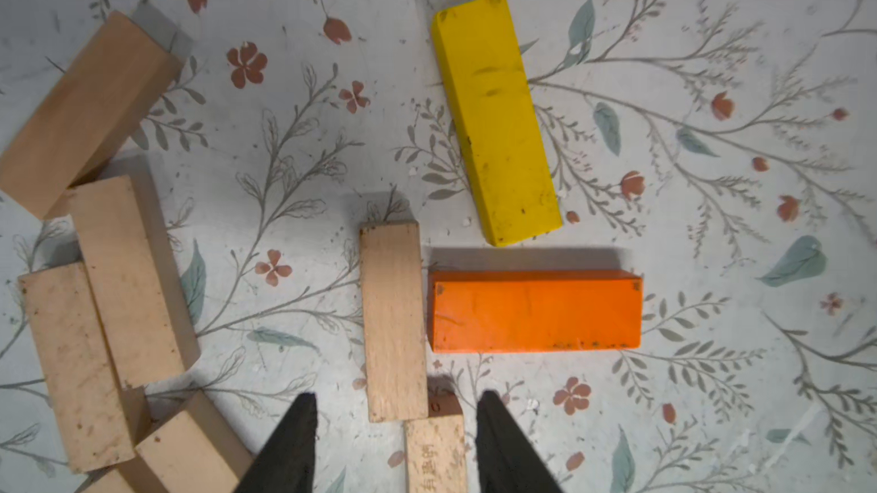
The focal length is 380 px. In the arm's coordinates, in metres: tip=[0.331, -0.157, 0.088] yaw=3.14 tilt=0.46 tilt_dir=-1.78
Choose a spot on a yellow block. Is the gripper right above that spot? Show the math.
Yellow block: pixel (475, 41)
Where the gripper would land: (380, 328)
Offset right in the image ≈ 0.037 m
Offset up in the image ≈ 0.103 m
Image right, in the arm's axes = (cos(yaw), sin(yaw)) = (cos(3.14), sin(3.14)) = (-1.000, 0.002)
Image up, in the arm's axes = (-sin(yaw), cos(yaw)) = (-0.002, -1.000)
Move = offset right · image right + offset up · image up = 0.037 · (-1.000, 0.002) + 0.103 · (-0.002, -1.000) = (-0.037, -0.103) m
Target = tip + move = (0.331, -0.157) + (-0.037, -0.103) = (0.294, -0.260) m
Length of the move = √((-0.037)² + (-0.103)²) = 0.109 m
Lined up (within 0.02 m)? 0.109 ≥ 0.02, so no
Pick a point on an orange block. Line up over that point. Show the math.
Orange block: pixel (494, 311)
Where the gripper would land: (380, 328)
Offset right in the image ≈ 0.046 m
Offset up in the image ≈ 0.004 m
Image right, in the arm's axes = (cos(yaw), sin(yaw)) = (cos(3.14), sin(3.14)) = (-1.000, 0.002)
Image up, in the arm's axes = (-sin(yaw), cos(yaw)) = (-0.002, -1.000)
Move = offset right · image right + offset up · image up = 0.046 · (-1.000, 0.002) + 0.004 · (-0.002, -1.000) = (-0.046, -0.004) m
Target = tip + move = (0.331, -0.157) + (-0.046, -0.004) = (0.285, -0.161) m
Length of the move = √((-0.046)² + (-0.004)²) = 0.046 m
Lined up already (within 0.02 m)? 0.046 ≥ 0.02, so no
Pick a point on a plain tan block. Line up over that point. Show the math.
Plain tan block: pixel (195, 453)
Where the gripper would land: (380, 328)
Offset right in the image ≈ -0.072 m
Offset up in the image ≈ -0.044 m
Image right, in the arm's axes = (cos(yaw), sin(yaw)) = (cos(3.14), sin(3.14)) = (-1.000, 0.002)
Image up, in the arm's axes = (-sin(yaw), cos(yaw)) = (-0.002, -1.000)
Move = offset right · image right + offset up · image up = -0.072 · (-1.000, 0.002) + (-0.044) · (-0.002, -1.000) = (0.072, 0.044) m
Target = tip + move = (0.331, -0.157) + (0.072, 0.044) = (0.403, -0.113) m
Length of the move = √(0.072² + 0.044²) = 0.084 m
Lined up already (within 0.02 m)? 0.084 ≥ 0.02, so no
